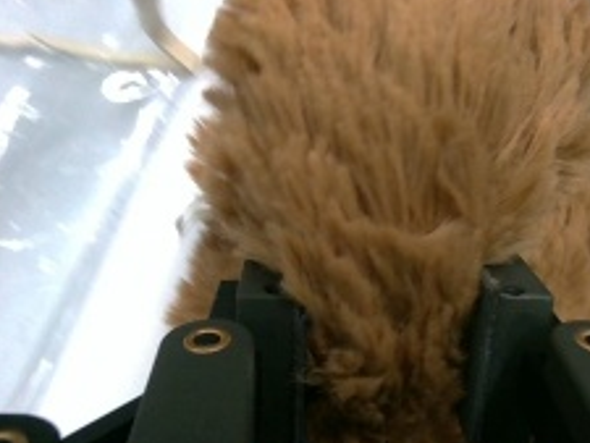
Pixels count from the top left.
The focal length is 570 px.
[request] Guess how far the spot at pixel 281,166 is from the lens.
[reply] 3.4 inches
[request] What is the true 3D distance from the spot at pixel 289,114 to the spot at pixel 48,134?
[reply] 9.9 inches
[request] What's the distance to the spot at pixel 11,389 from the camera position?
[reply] 9.5 inches
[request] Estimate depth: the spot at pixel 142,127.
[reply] 11.7 inches
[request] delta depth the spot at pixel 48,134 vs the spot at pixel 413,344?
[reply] 8.5 inches
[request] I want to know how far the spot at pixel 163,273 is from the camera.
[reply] 10.1 inches
